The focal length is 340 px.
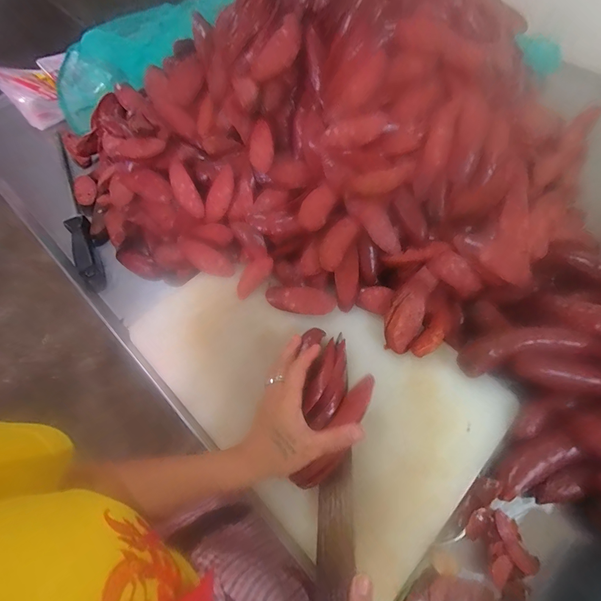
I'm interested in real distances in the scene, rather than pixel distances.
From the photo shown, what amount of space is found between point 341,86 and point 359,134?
0.224 ft

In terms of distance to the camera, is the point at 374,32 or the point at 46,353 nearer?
the point at 374,32

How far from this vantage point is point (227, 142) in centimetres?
49.6

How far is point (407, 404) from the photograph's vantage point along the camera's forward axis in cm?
41.2

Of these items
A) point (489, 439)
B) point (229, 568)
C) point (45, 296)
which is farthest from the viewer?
point (45, 296)

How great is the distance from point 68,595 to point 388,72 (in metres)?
0.571

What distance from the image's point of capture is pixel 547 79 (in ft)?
2.544

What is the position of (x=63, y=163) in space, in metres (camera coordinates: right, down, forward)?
(-0.497, -0.287, 0.703)

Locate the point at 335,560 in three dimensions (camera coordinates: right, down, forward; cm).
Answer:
(3.3, 25.1, 32.4)

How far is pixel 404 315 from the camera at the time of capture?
44.1 cm

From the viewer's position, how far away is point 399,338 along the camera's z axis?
435 mm

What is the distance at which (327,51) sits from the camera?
17.76 inches

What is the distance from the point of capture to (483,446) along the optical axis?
39.0cm

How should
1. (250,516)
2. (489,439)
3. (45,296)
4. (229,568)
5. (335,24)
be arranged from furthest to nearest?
(45,296) > (250,516) > (335,24) > (489,439) > (229,568)

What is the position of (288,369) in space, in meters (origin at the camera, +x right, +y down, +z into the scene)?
(-0.013, 0.078, 0.378)

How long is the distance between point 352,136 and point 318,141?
0.048 meters

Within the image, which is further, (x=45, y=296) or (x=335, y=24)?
(x=45, y=296)

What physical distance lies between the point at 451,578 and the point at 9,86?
43.10 inches

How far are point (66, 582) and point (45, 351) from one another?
1538mm

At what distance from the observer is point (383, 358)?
0.447 metres

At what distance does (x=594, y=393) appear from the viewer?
1.266 feet

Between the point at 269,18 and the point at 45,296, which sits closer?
the point at 269,18

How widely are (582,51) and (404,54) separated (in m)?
2.279
